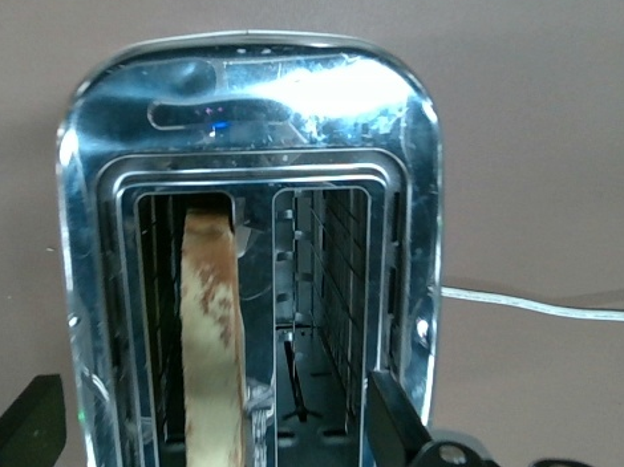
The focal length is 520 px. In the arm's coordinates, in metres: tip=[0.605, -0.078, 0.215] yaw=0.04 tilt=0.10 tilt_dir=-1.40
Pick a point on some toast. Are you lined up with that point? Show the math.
Toast: pixel (213, 352)
Where the gripper would land: (217, 362)
Gap right in the picture ≈ -0.002 m
Gap up in the picture ≈ 0.003 m
Picture right, in the arm's axes = (cos(yaw), sin(yaw)) = (cos(0.04), sin(0.04)) = (0.999, 0.040)
Picture up, in the arm's axes = (-sin(yaw), cos(yaw)) = (-0.040, 0.999)
Move = gap right × picture right + gap up × picture up = -0.002 × (0.999, 0.040) + 0.003 × (-0.040, 0.999) = (-0.002, 0.003) m
Target = tip + move = (0.605, -0.078) + (-0.002, 0.003) = (0.603, -0.075) m
Length of the move = √((-0.002)² + 0.003²) = 0.004 m
Lined up (within 0.02 m)? 0.004 < 0.02, so yes
